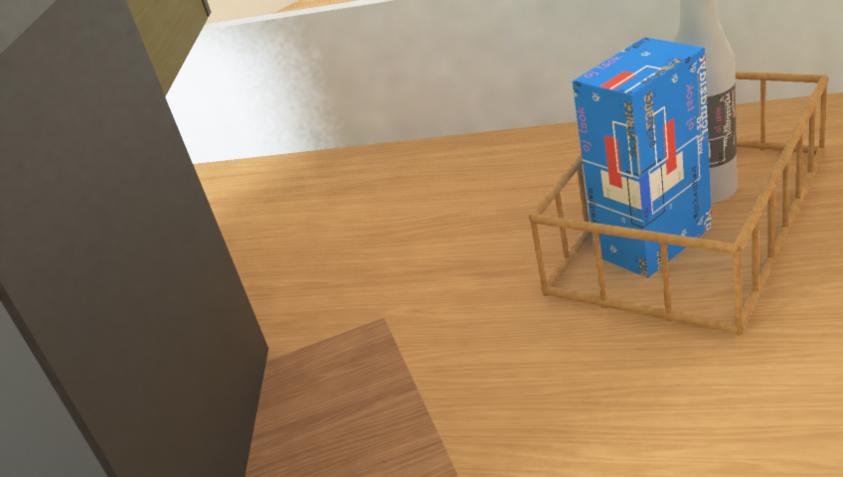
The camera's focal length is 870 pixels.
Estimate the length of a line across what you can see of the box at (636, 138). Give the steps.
Actual size ≈ 11.4 cm
Opposite edges: (580, 141), (707, 136)
Size in the image = √((707 - 580)² + (141 - 136)²) = 127 px
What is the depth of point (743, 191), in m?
0.85
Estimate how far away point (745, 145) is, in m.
0.91
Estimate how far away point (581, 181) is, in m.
0.81
